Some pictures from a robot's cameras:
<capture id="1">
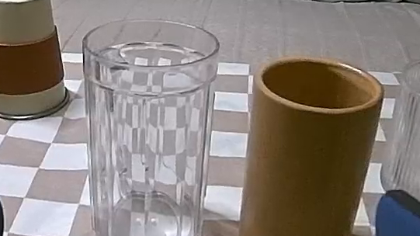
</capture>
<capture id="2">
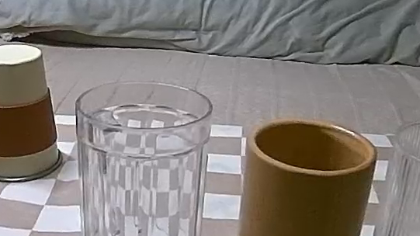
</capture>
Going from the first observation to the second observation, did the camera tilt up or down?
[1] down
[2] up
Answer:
[2]
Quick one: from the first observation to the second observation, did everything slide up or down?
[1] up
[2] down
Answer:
[2]
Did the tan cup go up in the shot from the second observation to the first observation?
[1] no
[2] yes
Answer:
[2]
